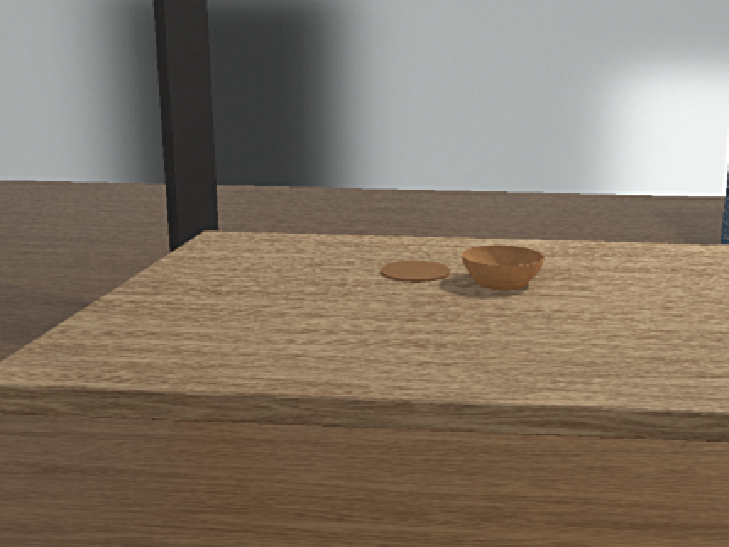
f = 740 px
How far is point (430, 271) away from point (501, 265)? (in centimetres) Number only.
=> 10
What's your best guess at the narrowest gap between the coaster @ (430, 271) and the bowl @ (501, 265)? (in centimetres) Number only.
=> 3
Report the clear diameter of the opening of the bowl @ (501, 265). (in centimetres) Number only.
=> 11
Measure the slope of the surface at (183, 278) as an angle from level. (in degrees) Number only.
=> 0
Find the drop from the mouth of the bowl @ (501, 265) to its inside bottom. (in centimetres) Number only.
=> 4
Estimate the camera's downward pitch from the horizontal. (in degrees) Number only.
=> 16
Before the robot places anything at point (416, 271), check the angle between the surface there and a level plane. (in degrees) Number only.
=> 1
